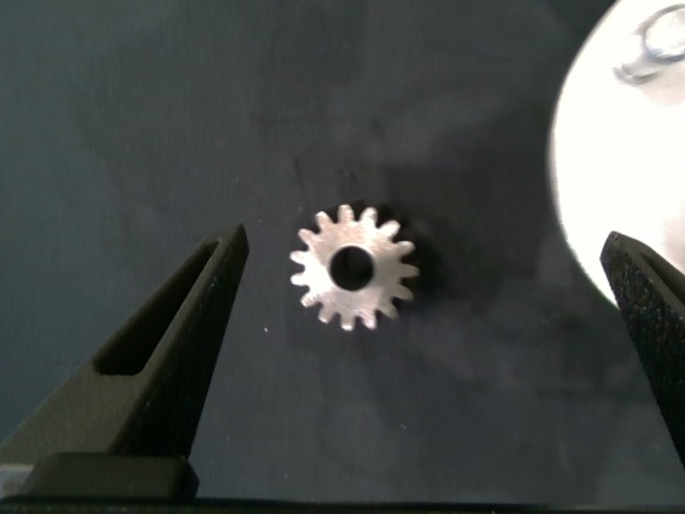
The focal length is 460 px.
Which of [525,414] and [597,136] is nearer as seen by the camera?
[597,136]

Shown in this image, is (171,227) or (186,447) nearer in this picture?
(186,447)

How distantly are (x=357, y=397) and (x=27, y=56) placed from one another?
7.20 inches

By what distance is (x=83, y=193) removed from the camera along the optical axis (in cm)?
19.3

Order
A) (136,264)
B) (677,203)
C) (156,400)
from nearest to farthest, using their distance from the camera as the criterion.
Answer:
(156,400) < (677,203) < (136,264)

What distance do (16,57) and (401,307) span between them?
0.575 ft

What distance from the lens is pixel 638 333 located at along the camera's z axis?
100 mm

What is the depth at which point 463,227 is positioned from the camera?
16.6 cm

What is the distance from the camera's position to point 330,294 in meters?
0.157

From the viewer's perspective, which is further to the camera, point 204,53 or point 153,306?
point 204,53

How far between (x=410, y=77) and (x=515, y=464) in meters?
0.155

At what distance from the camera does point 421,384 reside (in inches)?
7.13

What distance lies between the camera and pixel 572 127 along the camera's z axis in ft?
0.479

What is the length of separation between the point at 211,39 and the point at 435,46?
0.264 ft

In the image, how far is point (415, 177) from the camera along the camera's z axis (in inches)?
6.54

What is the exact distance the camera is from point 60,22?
182 millimetres

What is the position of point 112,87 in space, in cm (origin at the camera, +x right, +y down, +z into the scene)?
(-8.6, -6.4, 18.2)

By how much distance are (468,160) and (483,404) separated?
9.5cm

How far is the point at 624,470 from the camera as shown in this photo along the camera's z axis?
6.74 inches

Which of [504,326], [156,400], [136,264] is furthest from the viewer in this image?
[136,264]

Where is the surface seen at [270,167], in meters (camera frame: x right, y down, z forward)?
(-0.026, -0.033, 0.176)

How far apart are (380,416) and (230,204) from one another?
10.3 centimetres

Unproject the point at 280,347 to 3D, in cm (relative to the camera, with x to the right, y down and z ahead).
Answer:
(-2.4, 3.6, 19.0)
